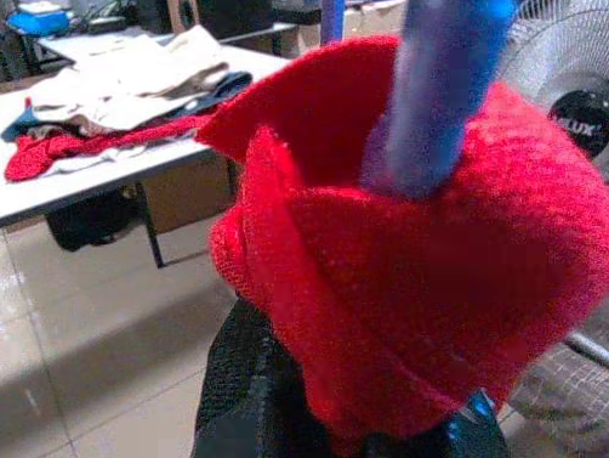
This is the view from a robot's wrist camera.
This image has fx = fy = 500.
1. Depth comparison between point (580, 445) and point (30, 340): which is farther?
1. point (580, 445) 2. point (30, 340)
2
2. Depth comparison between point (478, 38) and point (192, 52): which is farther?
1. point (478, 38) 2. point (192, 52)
2
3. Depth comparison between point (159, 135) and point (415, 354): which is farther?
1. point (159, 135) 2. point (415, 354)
1
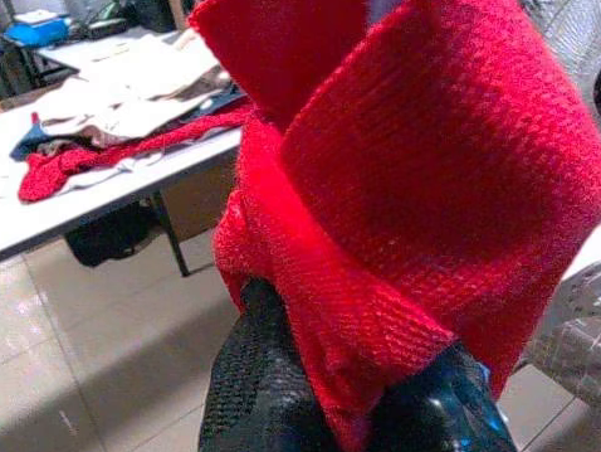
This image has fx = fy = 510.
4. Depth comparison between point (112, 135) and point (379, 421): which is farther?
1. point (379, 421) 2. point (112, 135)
2
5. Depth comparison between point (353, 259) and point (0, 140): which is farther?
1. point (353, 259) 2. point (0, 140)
2
